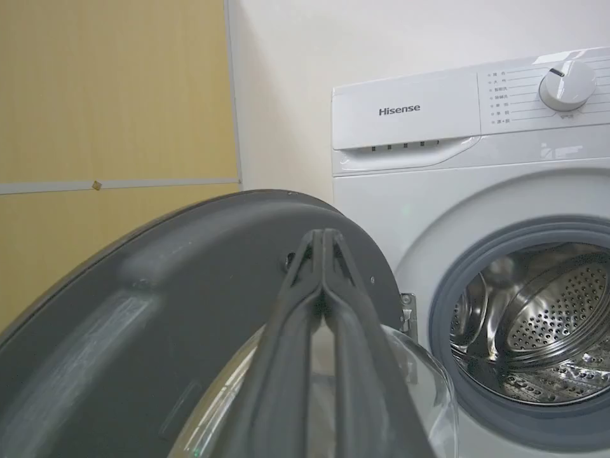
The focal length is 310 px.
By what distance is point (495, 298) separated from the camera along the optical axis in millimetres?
736

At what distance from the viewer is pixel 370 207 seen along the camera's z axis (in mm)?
440

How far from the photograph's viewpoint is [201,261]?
17.9 centimetres

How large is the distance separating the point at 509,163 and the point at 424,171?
0.107 metres

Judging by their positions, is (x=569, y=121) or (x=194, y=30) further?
(x=194, y=30)

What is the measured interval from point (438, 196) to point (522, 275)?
0.481 metres

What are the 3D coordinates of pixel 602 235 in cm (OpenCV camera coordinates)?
(36.5, 0.8, 34.3)

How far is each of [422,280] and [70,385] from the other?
40.9 cm

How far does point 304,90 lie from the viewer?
3.270 ft

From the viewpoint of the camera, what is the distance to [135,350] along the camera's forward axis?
0.152 meters

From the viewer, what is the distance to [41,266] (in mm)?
602

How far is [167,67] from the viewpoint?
32.97 inches

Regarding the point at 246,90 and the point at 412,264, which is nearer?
the point at 412,264

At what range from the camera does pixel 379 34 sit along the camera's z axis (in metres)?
0.892

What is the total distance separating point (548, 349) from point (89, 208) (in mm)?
1065

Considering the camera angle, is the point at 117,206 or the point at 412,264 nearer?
the point at 412,264

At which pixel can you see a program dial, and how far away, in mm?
(566, 86), 329 mm

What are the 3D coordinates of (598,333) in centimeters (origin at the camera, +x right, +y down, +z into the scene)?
(62.1, 22.2, 59.2)
